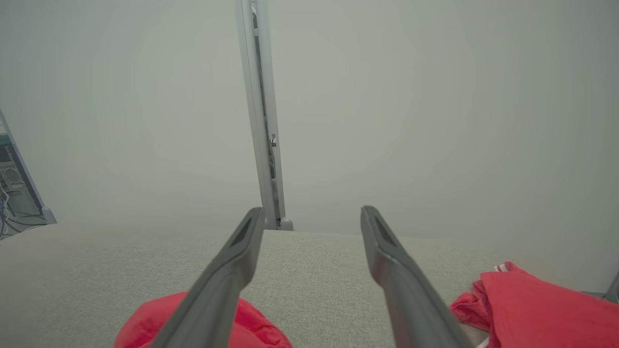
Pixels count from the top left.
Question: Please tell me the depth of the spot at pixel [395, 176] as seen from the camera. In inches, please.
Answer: About 24.8 in from the camera.

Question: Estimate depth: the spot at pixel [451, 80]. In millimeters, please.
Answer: Depth: 521 mm.

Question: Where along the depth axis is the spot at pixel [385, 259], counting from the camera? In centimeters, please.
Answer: Estimated at 7.7 cm.

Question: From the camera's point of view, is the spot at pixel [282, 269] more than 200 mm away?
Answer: yes

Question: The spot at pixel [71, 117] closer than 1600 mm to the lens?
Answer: yes

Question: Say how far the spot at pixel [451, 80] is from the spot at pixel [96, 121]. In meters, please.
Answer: Estimated: 1.008 m.

